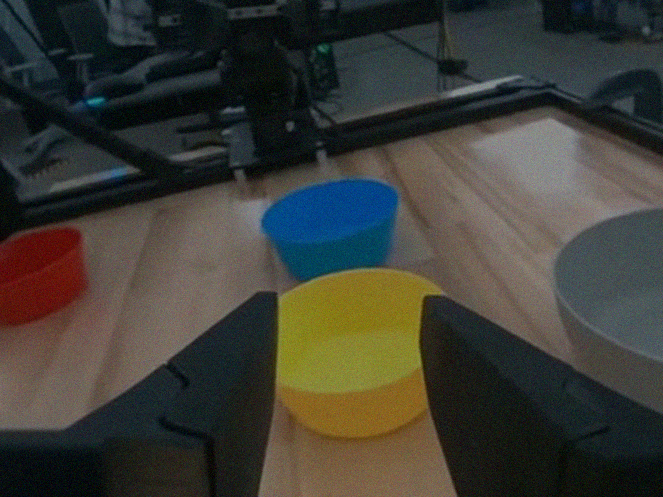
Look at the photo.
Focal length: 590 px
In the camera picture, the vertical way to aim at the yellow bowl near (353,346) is down.
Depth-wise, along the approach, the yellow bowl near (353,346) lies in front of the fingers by 24 cm.
